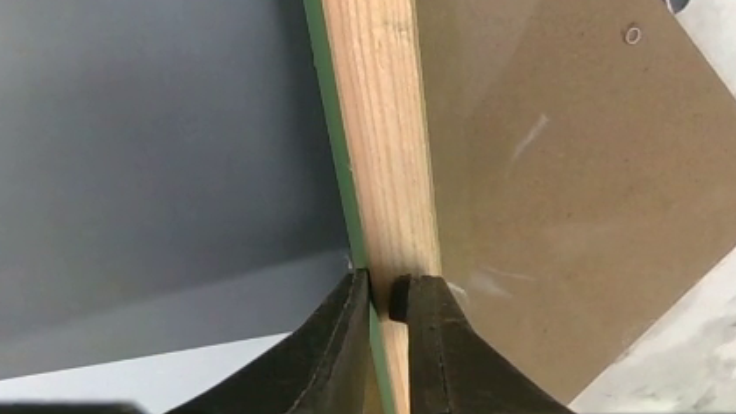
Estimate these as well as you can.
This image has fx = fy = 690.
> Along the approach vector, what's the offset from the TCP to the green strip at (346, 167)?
About 0.014 m, forward only.
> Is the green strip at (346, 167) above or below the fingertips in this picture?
In the picture, the green strip at (346, 167) is above the fingertips.
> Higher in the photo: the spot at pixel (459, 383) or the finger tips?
In the photo, the finger tips appear higher than the spot at pixel (459, 383).
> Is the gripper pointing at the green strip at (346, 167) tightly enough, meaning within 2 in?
yes
